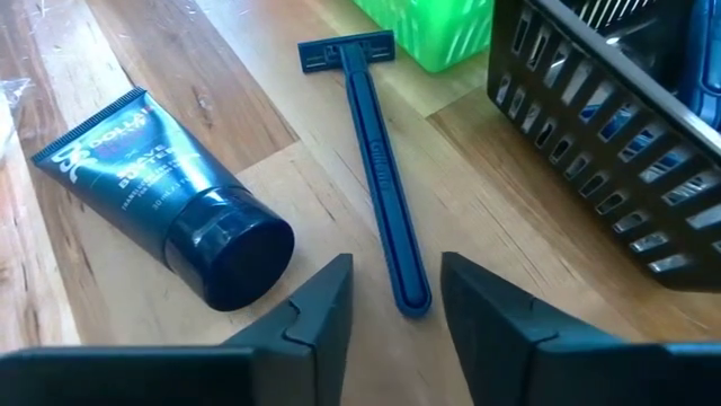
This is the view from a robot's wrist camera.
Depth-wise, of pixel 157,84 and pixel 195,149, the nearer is pixel 195,149.
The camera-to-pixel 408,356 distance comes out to 9.9 centimetres.
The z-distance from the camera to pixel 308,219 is 11.9 centimetres.
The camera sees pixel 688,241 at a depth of 8.8 centimetres.
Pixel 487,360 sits 7.4 centimetres from the camera.
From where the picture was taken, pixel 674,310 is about 10.4 centimetres away.
